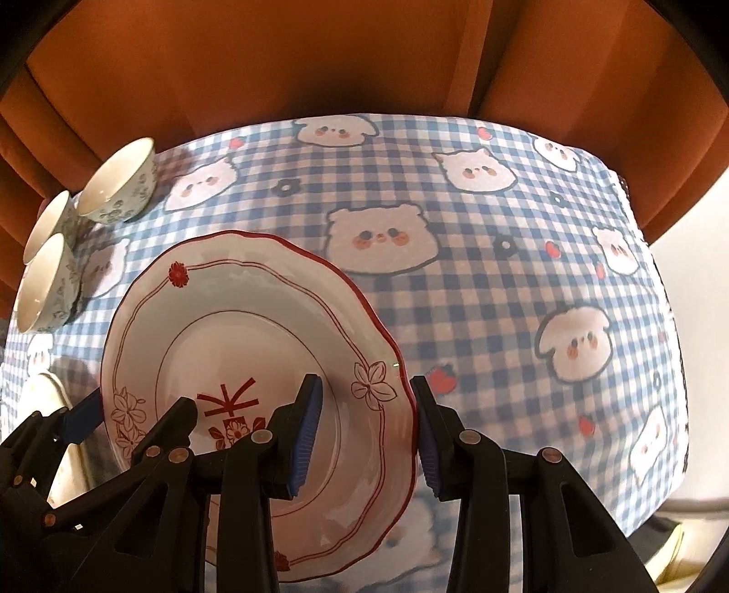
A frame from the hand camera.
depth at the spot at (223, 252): 11.6 centimeters
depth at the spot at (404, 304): 22.0 centimeters
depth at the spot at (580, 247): 25.4 centimeters
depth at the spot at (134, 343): 12.0 centimeters
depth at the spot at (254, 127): 29.7 centimeters
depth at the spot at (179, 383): 12.8 centimeters
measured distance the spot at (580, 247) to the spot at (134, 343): 42.3 centimeters
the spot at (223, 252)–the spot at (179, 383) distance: 7.7 centimeters
